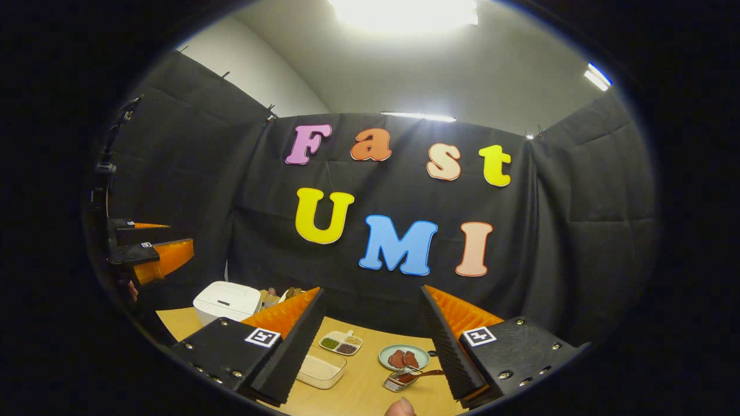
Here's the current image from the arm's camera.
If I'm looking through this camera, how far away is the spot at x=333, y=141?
1073 millimetres

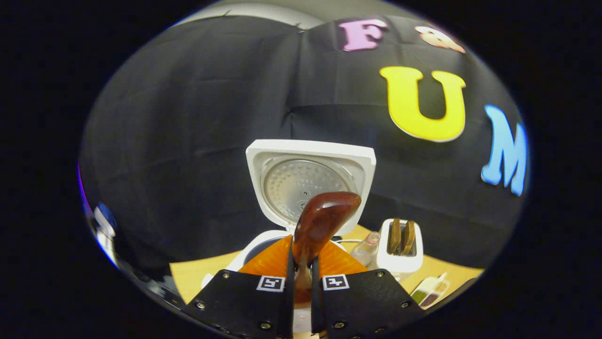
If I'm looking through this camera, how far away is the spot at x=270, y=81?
678 millimetres

